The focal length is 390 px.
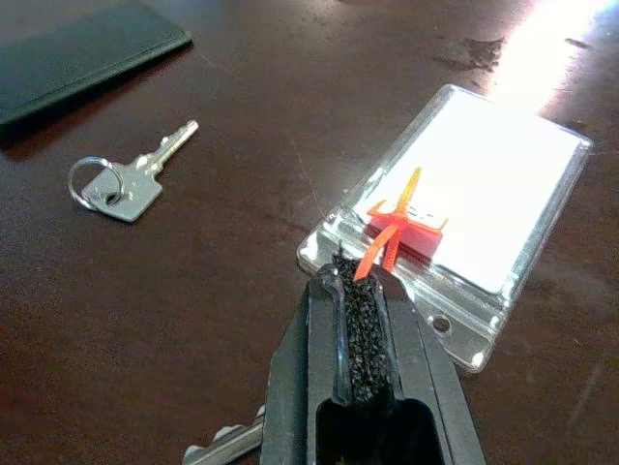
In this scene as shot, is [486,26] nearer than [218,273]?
No

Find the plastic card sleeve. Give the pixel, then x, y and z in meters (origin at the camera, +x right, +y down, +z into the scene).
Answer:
[464,199], at (0.059, -0.012, 0.150)

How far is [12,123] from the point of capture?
6.65 inches

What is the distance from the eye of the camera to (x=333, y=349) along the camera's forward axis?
74 mm

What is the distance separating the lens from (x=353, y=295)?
0.286 ft

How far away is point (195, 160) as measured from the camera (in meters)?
0.165

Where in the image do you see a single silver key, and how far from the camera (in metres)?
[131, 185], 0.155 metres

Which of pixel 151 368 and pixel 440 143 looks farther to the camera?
pixel 440 143

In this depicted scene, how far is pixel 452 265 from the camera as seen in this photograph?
135mm

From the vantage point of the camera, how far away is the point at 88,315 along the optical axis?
0.129 metres

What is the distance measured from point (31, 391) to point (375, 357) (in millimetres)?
107

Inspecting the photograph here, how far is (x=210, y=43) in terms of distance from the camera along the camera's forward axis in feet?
0.686

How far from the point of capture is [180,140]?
0.559 ft

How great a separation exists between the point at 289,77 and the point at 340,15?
0.202 feet

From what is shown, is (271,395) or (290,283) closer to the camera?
(271,395)

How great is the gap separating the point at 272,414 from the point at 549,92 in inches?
7.67

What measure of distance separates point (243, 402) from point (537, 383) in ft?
0.285

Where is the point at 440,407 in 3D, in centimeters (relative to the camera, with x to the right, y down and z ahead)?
(2.1, 2.8, 6.3)

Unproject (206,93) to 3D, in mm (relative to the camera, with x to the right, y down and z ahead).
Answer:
(-50, -65, 188)
